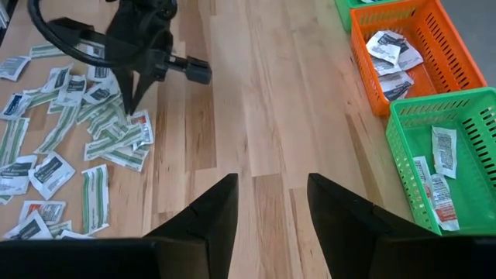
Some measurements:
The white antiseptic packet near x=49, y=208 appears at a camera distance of 328 mm.
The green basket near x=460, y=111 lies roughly 301 mm from the fingertips.
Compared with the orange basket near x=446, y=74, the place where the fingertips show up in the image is lower.
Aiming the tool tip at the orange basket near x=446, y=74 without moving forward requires 234 mm to the right and 23 mm up.
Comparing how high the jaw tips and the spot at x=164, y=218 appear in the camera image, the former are higher.
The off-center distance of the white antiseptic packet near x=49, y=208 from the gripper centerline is 280 mm to the left.
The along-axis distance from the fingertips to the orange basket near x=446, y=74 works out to 228 mm.
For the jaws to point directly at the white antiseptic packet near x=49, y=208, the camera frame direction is down.
